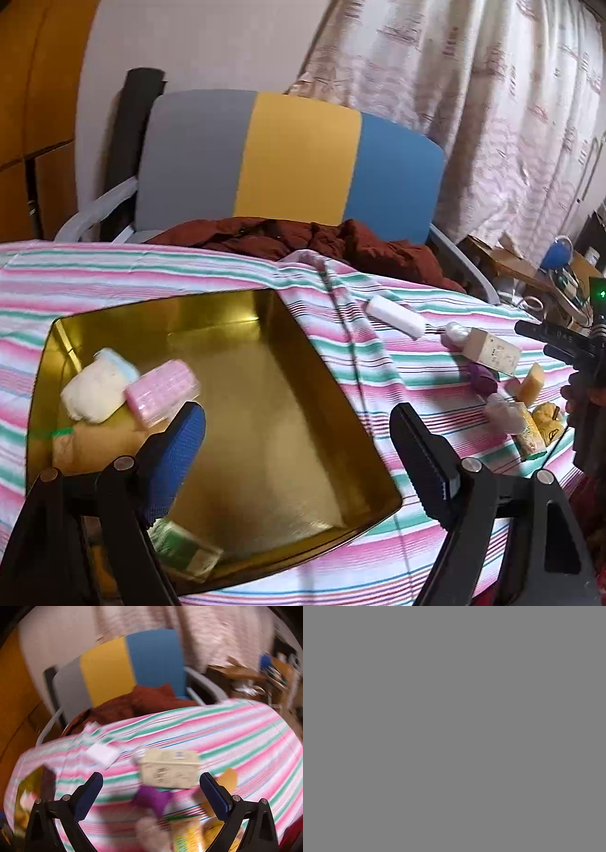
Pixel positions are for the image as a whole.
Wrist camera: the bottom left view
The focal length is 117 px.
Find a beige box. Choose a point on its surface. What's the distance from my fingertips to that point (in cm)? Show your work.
Where the fingertips would meet: pixel (152, 771), depth: about 12.9 cm
Beige box: pixel (170, 768), depth: about 17.8 cm
Forward = object depth - fingertip depth = 17.8 - 12.9 = 4.9 cm
Right of the fingertips: about 2.9 cm
Down from the fingertips: about 1.1 cm
Straight-line distance = sqrt(forward^2 + right^2 + down^2) = sqrt(4.9^2 + 2.9^2 + 1.1^2) = 5.8 cm
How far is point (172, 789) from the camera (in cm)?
20.7
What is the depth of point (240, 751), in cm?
22.0
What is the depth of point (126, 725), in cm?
35.5
